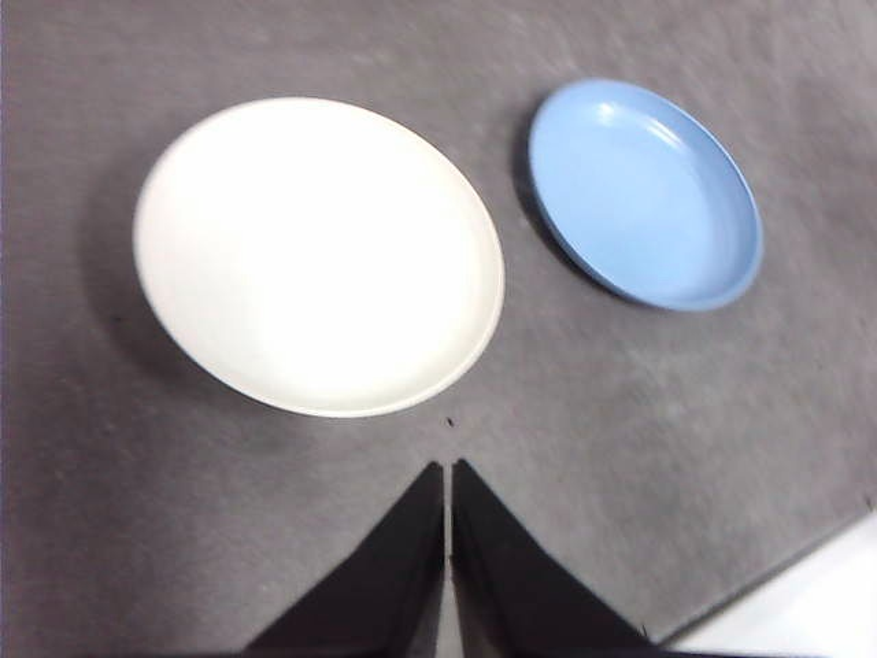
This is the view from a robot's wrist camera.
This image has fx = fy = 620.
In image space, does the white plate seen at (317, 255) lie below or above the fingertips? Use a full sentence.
In the photo, the white plate seen at (317, 255) is above the fingertips.
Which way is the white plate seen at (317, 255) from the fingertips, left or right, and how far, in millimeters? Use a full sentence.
The lateral shift required before the jaws line up with the white plate seen at (317, 255) is 79 mm left.
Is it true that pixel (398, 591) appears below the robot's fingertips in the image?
Yes.
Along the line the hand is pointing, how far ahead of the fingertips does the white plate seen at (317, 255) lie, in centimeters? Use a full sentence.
In the pointing direction, the distance still to close between the jaws and the white plate seen at (317, 255) is 25 cm.
